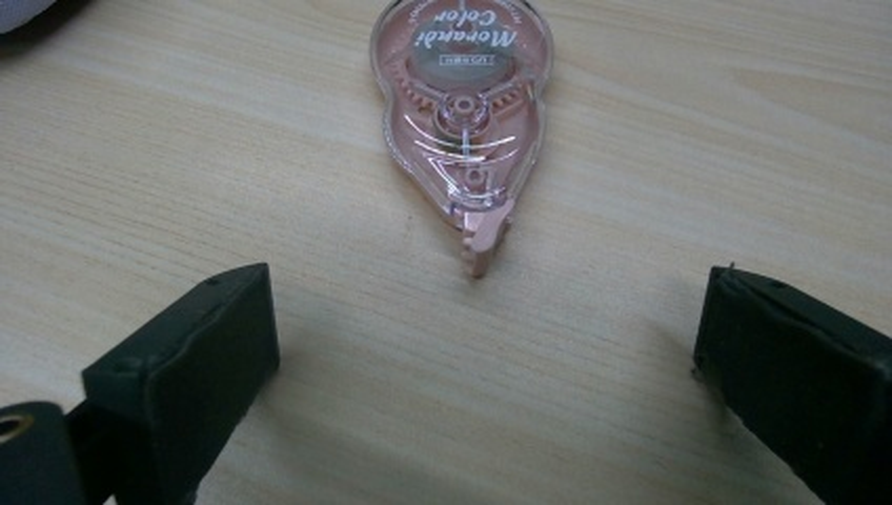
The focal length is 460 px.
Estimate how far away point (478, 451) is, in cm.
9.2
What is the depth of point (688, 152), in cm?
12.7
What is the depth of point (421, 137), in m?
0.115
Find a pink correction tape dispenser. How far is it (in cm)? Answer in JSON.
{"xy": [459, 51], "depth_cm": 12.4}
